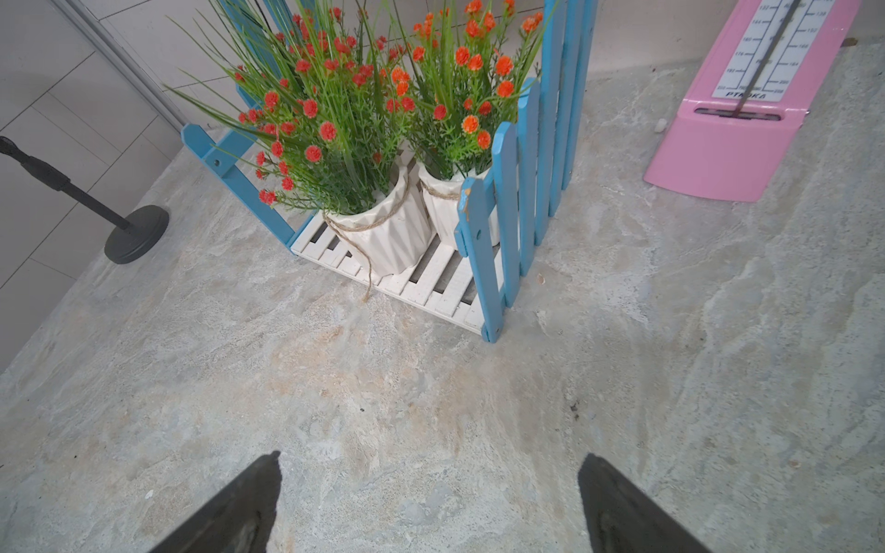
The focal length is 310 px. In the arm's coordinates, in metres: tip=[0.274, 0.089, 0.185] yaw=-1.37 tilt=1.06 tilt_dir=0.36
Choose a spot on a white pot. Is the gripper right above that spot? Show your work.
White pot: pixel (440, 206)
Where the gripper would land: (494, 490)
Offset right in the image ≈ -0.017 m
Offset up in the image ≈ 0.200 m
Image right, in the arm's axes = (cos(yaw), sin(yaw)) = (cos(-1.37), sin(-1.37)) = (0.199, -0.980)
Image up, in the arm's axes = (-sin(yaw), cos(yaw)) = (0.980, 0.199)
Move = offset right × image right + offset up × image up = -0.017 × (0.199, -0.980) + 0.200 × (0.980, 0.199) = (0.193, 0.056) m
Goal = tip + move = (0.274, 0.089) + (0.193, 0.056) = (0.467, 0.145) m
Length of the move = √(0.193² + 0.056²) = 0.201 m
Lined up (within 0.02 m)? 0.201 ≥ 0.02, so no
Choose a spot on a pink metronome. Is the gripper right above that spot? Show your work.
Pink metronome: pixel (733, 129)
Where the gripper would land: (494, 490)
Offset right in the image ≈ 0.225 m
Offset up in the image ≈ 0.233 m
Image right, in the arm's axes = (cos(yaw), sin(yaw)) = (cos(-1.37), sin(-1.37)) = (0.199, -0.980)
Image up, in the arm's axes = (-sin(yaw), cos(yaw)) = (0.980, 0.199)
Move = offset right × image right + offset up × image up = 0.225 × (0.199, -0.980) + 0.233 × (0.980, 0.199) = (0.273, -0.174) m
Goal = tip + move = (0.274, 0.089) + (0.273, -0.174) = (0.547, -0.085) m
Length of the move = √(0.273² + (-0.174)²) = 0.324 m
Lined up (within 0.02 m)? 0.324 ≥ 0.02, so no
